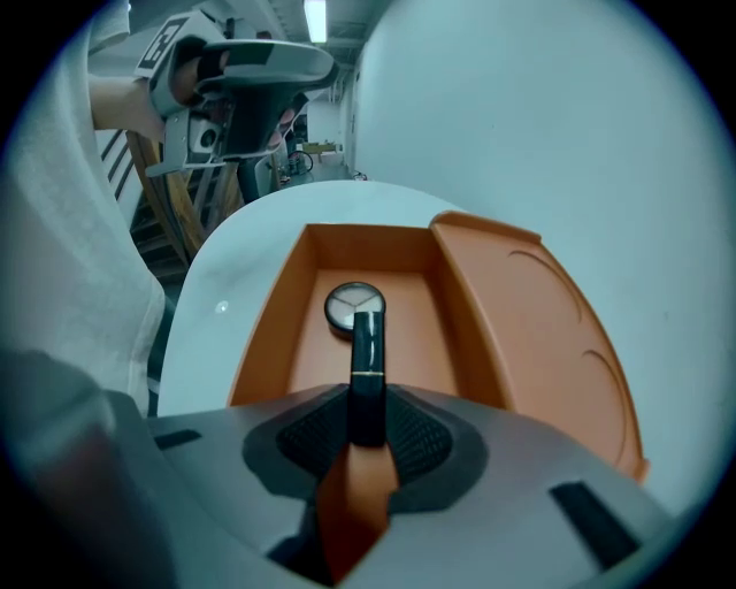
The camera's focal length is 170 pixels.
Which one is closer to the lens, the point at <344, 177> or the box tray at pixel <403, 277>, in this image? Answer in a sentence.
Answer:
Between the box tray at pixel <403, 277> and the point at <344, 177>, the nearer to the camera turns out to be the box tray at pixel <403, 277>.
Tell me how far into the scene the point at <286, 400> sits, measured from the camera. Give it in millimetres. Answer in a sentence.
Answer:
In camera coordinates, the point at <286, 400> has a depth of 74 mm.
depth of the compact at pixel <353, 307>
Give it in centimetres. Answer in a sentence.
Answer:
Looking through the camera, the compact at pixel <353, 307> is about 13.6 cm away.
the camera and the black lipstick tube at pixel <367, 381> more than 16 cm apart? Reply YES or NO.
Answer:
NO.
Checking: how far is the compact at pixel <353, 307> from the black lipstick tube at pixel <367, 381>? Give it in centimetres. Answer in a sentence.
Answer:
The actual distance between the compact at pixel <353, 307> and the black lipstick tube at pixel <367, 381> is close to 5.6 cm.
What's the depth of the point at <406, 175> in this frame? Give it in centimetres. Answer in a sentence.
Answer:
The point at <406, 175> is at a depth of 76.0 cm.
